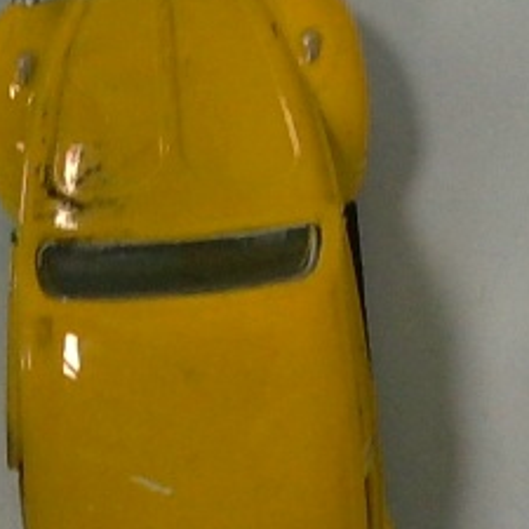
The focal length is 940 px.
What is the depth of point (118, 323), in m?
0.096
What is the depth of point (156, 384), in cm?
9.5
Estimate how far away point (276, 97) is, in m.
0.103
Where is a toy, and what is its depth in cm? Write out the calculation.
Pixel: (175, 111)
Edges: (8, 371), (364, 343)
Apparent size = sqrt((364 - 8)**2 + (371 - 343)**2) = 357 px
Physical size ~ 3.8 cm
Depth = focal length * physical size / apparent size = 940 * 3.8 / 357 = 10.0 cm
